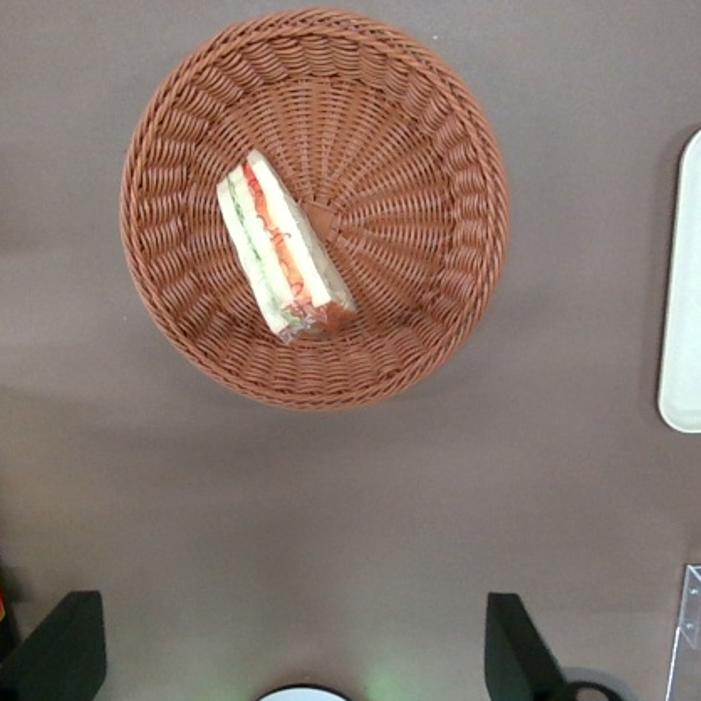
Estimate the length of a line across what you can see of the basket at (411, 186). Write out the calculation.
True span ≈ 29.0 cm
Opposite edges: (121, 209), (507, 209)
Apparent span = 507 - 121 = 386 px
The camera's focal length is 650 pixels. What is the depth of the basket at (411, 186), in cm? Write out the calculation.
Depth = focal length × true span / apparent span = 650 × 29.0 / 386 = 48.8 cm
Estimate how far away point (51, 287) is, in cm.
56.6
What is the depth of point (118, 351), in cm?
58.5
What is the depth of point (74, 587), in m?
0.67
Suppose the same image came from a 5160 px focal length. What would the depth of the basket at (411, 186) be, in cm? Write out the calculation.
Depth = focal length × true span / apparent span = 5160 × 29.0 / 386 = 387.7 cm
